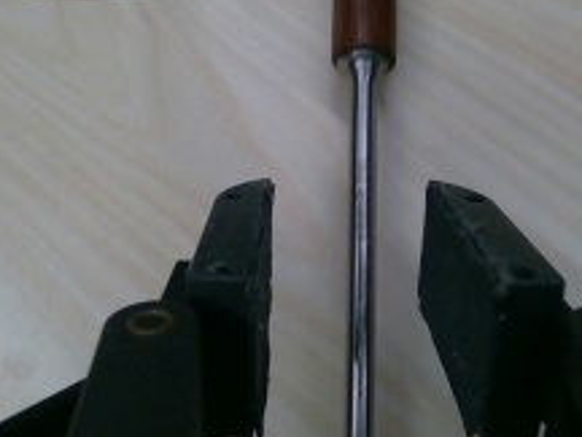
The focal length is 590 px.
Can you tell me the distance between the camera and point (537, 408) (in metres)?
0.075

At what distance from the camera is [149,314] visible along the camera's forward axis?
0.071m

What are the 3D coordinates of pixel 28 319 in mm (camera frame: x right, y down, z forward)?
(-68, 26, 154)

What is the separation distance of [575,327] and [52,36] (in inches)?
6.48

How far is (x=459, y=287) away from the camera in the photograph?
0.084 m

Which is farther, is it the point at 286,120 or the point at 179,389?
the point at 286,120

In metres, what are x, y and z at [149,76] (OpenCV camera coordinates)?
(-0.042, -0.042, 0.170)

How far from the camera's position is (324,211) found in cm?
15.7

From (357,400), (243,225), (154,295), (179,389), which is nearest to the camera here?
(179,389)

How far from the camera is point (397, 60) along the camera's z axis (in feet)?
0.550

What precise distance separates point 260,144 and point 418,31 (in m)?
0.058

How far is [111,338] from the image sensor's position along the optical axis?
6.7 centimetres

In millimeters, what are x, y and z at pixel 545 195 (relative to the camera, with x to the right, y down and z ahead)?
(68, -6, 155)

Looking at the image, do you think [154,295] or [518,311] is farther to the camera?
[154,295]

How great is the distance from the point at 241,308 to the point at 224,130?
9.8 cm

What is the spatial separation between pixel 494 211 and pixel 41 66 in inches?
5.58

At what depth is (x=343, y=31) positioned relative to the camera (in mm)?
153

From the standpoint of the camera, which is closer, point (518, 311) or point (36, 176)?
point (518, 311)

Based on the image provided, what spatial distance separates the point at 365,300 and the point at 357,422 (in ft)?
0.100

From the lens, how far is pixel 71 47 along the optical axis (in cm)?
17.4

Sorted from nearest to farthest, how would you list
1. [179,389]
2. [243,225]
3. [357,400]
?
[179,389], [243,225], [357,400]

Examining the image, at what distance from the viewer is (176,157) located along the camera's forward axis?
163 mm
